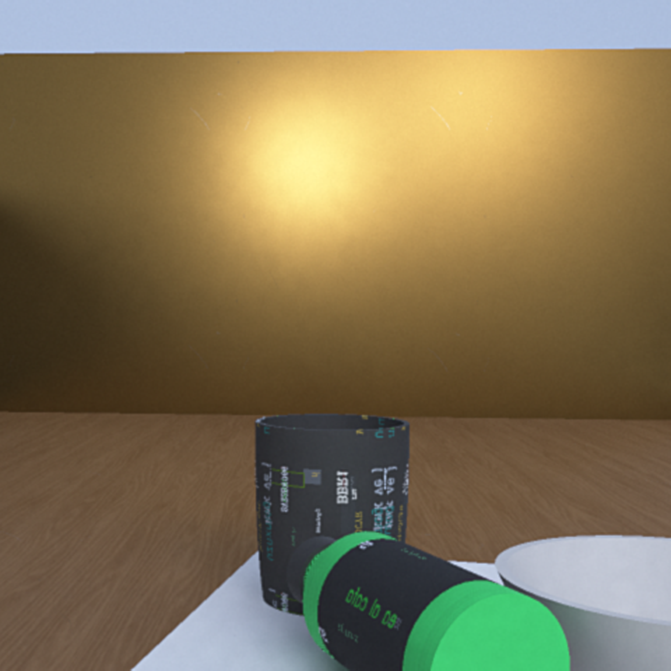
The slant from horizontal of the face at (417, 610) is 47°.
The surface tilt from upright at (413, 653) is 15°.
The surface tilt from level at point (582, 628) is 62°.
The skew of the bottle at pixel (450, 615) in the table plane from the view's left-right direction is 64°.
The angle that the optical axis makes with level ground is 1°.
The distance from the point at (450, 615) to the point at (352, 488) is 13.8 centimeters.
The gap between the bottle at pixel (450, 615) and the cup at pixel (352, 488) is 0.9 centimeters.
